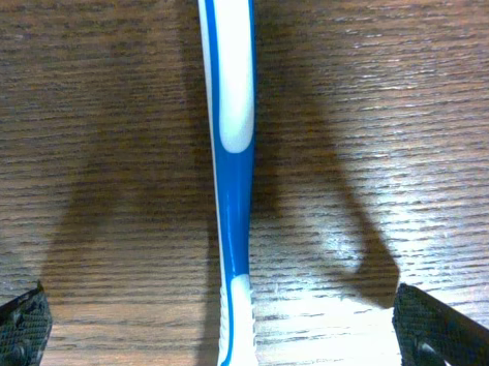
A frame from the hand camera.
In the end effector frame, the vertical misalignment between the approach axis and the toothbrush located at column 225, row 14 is 7.4 cm up.
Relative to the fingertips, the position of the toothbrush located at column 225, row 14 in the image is higher.
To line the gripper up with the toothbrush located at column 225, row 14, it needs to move 0.3 cm to the right.
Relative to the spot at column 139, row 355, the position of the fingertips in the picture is higher.
